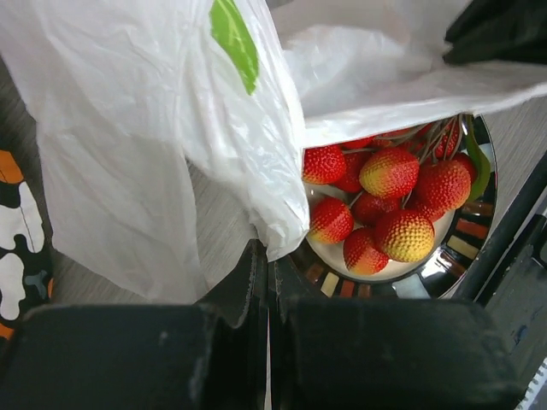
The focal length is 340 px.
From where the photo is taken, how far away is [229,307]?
0.257 ft

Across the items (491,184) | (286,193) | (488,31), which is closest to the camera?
(286,193)

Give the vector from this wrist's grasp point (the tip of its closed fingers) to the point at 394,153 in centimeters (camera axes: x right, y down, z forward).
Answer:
(8.5, -5.5, 7.8)

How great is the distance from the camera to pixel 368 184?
0.23 meters

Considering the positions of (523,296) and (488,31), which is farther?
(523,296)

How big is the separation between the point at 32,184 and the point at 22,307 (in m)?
0.09

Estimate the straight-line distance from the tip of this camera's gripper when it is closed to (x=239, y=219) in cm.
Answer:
13.0

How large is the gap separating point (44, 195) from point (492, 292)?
0.42 m

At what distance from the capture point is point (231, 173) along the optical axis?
0.387 feet

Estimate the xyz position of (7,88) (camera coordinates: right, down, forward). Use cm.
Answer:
(-18.5, -8.2, 23.0)

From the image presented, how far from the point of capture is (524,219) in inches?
14.35

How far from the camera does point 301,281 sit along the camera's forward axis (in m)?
0.10

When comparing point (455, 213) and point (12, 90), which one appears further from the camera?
point (455, 213)

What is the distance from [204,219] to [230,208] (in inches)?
0.87

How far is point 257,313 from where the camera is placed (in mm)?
88

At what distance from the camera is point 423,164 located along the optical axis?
246mm

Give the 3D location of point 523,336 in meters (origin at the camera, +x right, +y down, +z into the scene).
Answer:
(0.271, 0.141, 0.362)

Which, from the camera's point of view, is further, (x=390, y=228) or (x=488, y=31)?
(x=390, y=228)

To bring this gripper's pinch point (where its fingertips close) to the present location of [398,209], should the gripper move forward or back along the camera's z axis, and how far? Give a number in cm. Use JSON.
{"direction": "forward", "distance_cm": 8.8}

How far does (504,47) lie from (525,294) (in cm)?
30.9

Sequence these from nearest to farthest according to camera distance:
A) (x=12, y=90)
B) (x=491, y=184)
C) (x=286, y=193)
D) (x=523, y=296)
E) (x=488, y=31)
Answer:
(x=286, y=193)
(x=488, y=31)
(x=12, y=90)
(x=491, y=184)
(x=523, y=296)

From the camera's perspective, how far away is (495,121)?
0.33 m

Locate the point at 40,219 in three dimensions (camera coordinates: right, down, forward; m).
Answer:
(-0.155, 0.009, 0.221)

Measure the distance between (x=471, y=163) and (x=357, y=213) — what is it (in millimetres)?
104

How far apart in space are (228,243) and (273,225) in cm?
16.3

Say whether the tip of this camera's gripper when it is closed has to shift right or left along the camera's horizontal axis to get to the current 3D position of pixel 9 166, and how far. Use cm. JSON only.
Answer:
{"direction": "left", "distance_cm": 15.9}

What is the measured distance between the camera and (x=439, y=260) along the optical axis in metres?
0.31
